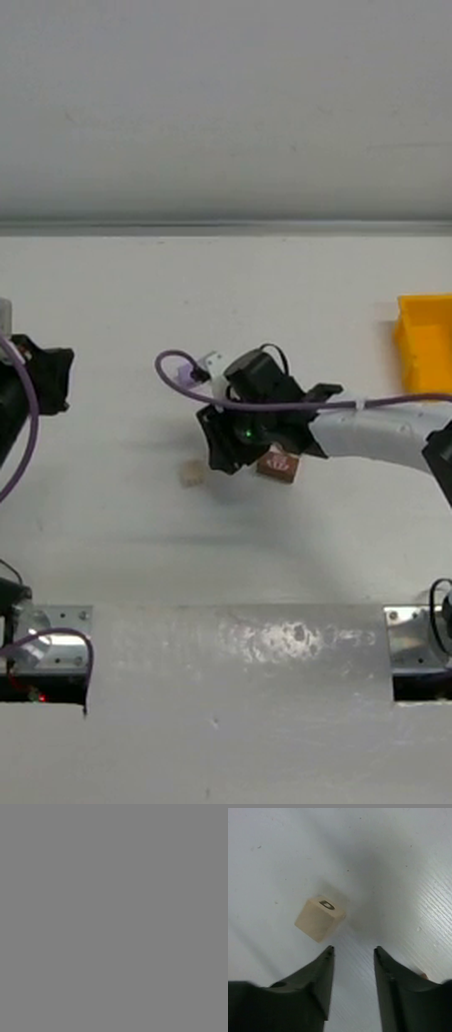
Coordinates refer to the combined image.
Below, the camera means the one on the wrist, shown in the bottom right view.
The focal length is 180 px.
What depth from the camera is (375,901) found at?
170 millimetres

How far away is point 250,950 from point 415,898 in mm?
198

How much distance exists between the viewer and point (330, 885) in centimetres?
18.2

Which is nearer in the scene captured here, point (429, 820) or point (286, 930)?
point (429, 820)

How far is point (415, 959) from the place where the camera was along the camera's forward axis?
6.60 inches

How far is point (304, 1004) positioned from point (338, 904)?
0.419 ft

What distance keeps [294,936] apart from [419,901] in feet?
0.441

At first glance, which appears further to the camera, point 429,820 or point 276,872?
point 276,872

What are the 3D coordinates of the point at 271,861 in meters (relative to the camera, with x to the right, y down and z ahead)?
(-0.072, -0.062, 0.198)

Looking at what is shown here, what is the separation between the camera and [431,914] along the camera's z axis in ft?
0.513

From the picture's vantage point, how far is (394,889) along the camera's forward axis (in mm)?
163

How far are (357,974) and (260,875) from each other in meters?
0.149

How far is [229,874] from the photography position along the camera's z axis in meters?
0.220

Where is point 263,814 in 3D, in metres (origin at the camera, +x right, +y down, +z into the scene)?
(-0.077, -0.106, 0.192)

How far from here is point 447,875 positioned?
0.481ft

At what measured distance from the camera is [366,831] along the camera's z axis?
16.2cm

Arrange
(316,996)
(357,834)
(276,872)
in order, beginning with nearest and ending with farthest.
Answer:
(316,996)
(357,834)
(276,872)
